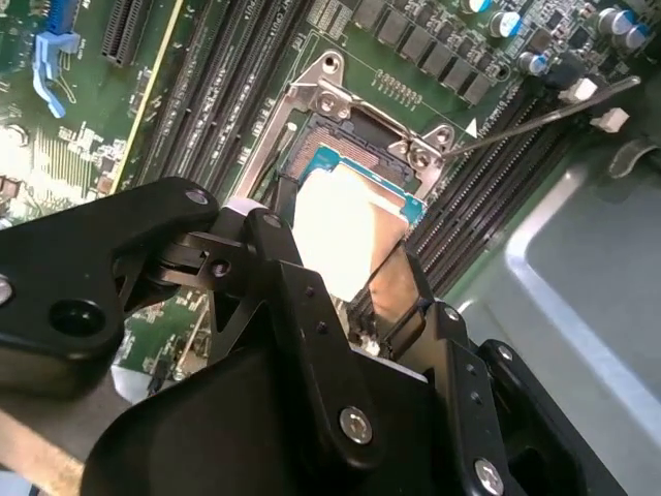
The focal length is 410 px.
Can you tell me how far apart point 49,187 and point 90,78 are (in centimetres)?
5.1

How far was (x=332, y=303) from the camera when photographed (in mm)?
89

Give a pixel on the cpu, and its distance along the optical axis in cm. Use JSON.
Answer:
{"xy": [336, 219], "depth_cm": 14.4}

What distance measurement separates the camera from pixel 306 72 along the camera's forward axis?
0.154 metres

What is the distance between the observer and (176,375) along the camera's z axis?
0.227 metres

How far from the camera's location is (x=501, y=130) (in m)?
0.174

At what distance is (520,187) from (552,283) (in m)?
0.046

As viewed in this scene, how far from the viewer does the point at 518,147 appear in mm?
177

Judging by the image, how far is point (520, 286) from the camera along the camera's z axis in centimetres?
19.0

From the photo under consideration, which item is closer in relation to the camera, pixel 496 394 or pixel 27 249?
pixel 27 249

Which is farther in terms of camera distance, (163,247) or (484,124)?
(484,124)

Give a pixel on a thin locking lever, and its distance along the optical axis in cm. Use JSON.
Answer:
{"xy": [556, 115], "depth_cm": 12.8}

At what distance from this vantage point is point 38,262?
6.3 cm

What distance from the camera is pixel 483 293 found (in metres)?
0.206

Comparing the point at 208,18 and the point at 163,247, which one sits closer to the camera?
the point at 163,247

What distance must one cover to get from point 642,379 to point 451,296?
94mm

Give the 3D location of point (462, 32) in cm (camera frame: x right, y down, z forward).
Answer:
(5.0, -8.1, 15.2)

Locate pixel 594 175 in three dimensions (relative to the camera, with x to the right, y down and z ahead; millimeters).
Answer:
(118, -32, 181)

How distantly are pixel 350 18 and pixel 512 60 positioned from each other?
0.219 ft
